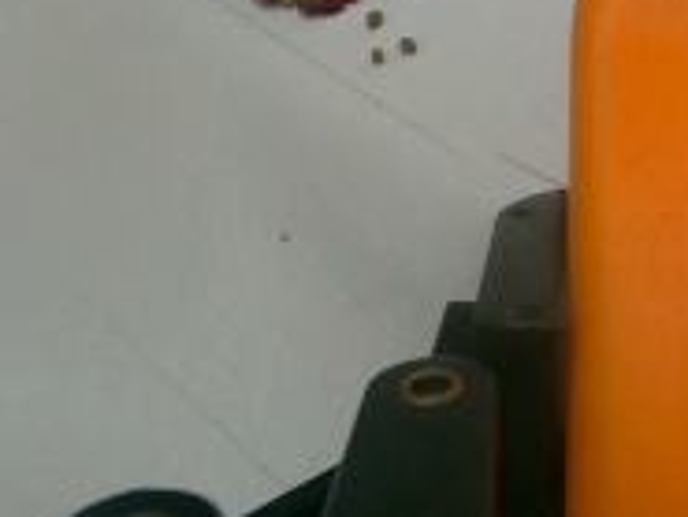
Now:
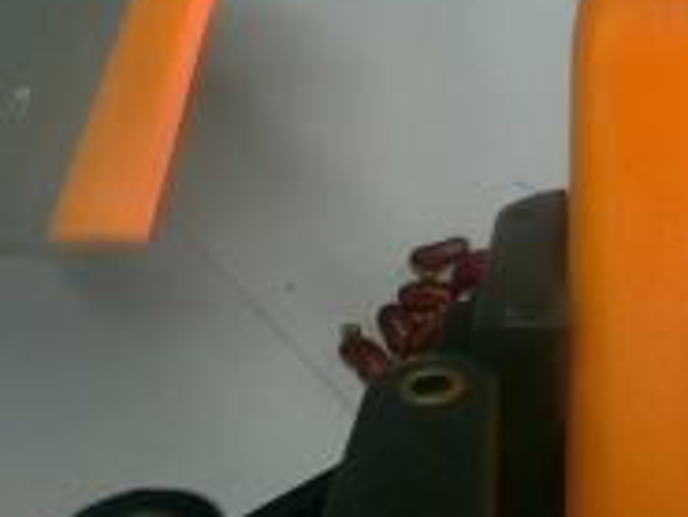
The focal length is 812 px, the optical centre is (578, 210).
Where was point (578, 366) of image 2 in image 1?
on the gripper
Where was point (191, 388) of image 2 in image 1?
[116, 24]
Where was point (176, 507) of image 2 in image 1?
on the gripper
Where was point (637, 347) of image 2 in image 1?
moved
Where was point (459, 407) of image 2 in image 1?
on the gripper
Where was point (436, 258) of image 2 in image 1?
out of view
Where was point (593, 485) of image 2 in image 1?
on the gripper
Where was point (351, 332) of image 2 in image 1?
out of view
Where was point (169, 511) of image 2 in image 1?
on the gripper
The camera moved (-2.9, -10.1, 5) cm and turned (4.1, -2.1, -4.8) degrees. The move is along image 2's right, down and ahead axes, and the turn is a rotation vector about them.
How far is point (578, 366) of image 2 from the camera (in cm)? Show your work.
In image 1: it moves with the camera, so can't triangulate
Estimated depth: about 8.2 cm
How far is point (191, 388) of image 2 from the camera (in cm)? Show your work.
In image 1: (116, 24)
Lens distortion: small
Corrected for the turn = (116, 24) rotated by (-4.1, 2.1, 4.8) degrees = (175, 52)
Parallax in y = 52 - 388 = -336 px
Pixels from centre = 52 - 210 = -158 px
Depth = (focal length * move down - pixels from centre * move ahead) / parallax = (812 * (-10.1) - (-158) * 5) / (-336) = (-8201.2 - (-790)) / (-336) = -7411.2 / (-336) = 22.1 cm
